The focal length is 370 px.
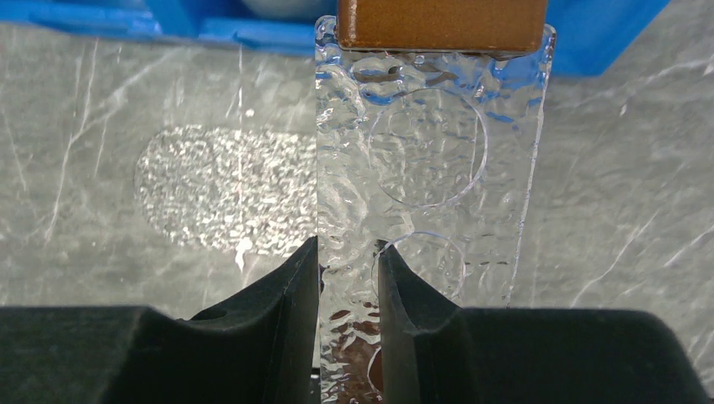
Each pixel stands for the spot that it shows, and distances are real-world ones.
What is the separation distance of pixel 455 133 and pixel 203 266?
0.318m

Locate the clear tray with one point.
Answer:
(429, 151)

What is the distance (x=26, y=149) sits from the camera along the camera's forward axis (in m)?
0.343

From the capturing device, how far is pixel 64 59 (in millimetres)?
324

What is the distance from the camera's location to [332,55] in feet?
0.364

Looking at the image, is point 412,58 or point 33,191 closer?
point 412,58

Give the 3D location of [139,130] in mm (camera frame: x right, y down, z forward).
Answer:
(-207, -64, 335)

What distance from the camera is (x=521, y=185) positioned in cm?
12.9

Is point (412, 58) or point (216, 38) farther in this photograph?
point (216, 38)

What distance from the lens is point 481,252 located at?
0.442 feet

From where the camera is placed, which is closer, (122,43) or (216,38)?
(216,38)

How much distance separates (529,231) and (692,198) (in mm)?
149

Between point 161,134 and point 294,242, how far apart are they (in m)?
0.159

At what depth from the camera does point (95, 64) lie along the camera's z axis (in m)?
0.324

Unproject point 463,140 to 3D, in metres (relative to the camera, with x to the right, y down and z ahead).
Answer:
(0.034, -0.020, 0.123)

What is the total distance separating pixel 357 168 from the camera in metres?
0.124

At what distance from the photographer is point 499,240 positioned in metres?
0.134

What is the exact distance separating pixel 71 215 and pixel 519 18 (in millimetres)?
423
